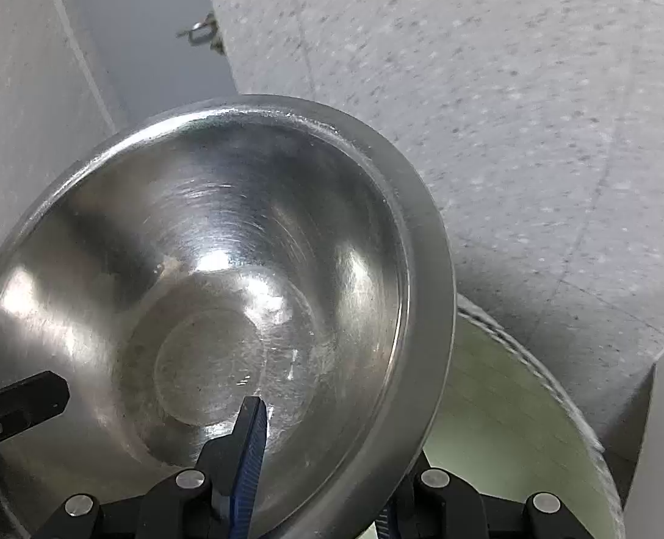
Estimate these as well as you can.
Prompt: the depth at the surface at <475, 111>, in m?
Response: Somewhere near 0.583 meters.

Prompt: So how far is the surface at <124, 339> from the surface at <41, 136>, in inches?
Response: Estimated: 60.2 inches.

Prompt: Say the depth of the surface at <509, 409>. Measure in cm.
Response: Looks like 22.1 centimeters.

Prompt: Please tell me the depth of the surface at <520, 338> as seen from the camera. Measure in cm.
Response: Roughly 89.0 centimeters from the viewpoint.

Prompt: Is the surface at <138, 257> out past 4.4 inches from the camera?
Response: Yes

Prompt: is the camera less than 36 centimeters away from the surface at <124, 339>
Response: Yes

